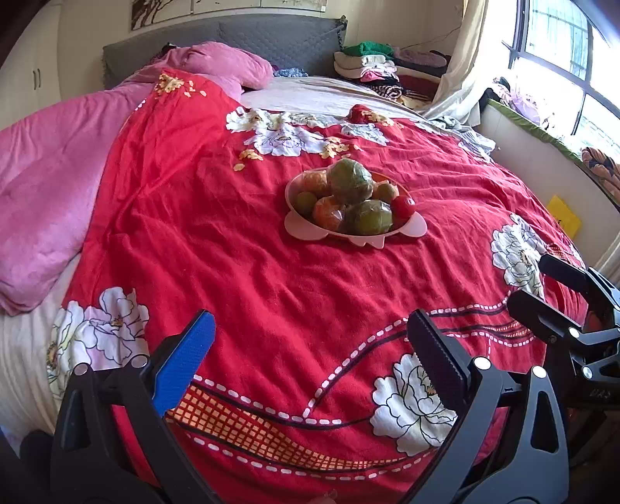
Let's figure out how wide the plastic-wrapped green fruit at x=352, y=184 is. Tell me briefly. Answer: Probably around 43 millimeters.
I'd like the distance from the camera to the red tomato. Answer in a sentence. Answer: The red tomato sits about 246 millimeters away.
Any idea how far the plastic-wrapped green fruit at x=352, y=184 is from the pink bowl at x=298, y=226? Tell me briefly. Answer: Looks like 67 millimeters.
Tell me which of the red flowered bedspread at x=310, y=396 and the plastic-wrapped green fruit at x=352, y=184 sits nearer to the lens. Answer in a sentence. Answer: Pretty sure it's the red flowered bedspread.
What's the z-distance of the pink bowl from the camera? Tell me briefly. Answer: Maybe 234 millimeters.
